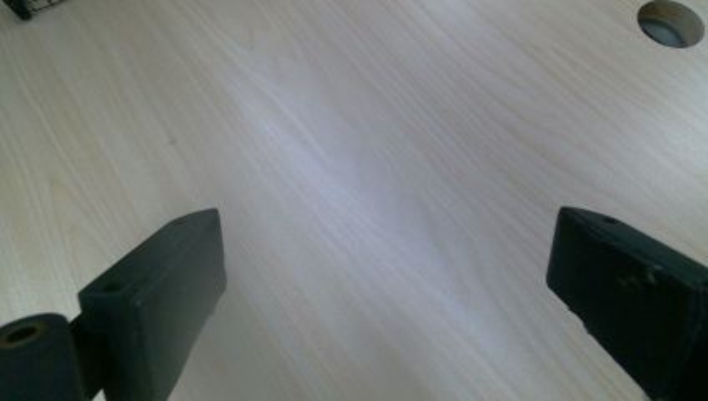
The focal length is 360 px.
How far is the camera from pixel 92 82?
0.878 ft

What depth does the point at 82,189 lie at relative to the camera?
0.24m

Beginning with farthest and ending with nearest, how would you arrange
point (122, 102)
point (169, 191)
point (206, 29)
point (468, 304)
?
point (206, 29), point (122, 102), point (169, 191), point (468, 304)

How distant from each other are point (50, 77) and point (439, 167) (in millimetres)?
294

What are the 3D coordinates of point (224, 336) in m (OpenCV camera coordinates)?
(-0.073, 0.077, 0.206)

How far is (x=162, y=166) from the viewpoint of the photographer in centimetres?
24.3

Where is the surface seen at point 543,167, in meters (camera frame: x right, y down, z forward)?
(0.126, -0.022, 0.238)

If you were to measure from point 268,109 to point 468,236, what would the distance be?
161mm

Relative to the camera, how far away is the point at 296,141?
9.77 inches

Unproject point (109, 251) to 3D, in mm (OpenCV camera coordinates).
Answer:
(-151, 31, 223)

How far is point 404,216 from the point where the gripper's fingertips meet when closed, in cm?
11.9

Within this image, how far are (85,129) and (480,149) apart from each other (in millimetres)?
275

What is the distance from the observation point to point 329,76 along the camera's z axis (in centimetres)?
26.6

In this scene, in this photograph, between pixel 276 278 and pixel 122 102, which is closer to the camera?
pixel 276 278

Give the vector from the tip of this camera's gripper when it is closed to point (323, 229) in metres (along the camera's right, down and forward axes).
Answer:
(-0.027, 0.009, 0.114)

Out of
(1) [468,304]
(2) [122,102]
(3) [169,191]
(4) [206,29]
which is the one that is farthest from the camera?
(4) [206,29]

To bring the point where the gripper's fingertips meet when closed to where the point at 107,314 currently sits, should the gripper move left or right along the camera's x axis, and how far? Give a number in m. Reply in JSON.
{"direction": "left", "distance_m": 0.050}

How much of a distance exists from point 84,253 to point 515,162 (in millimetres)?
281

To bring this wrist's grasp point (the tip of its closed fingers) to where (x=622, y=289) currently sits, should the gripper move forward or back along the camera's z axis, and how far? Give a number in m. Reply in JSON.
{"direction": "back", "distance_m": 0.038}

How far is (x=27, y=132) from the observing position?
0.25m

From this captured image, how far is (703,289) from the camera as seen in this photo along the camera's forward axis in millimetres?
60

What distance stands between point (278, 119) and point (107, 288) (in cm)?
20.6

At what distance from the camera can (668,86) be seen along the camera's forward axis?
0.849ft

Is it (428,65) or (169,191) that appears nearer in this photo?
(169,191)

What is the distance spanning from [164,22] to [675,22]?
0.41 metres

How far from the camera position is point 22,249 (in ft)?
0.74

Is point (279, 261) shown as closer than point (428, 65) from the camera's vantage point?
Yes
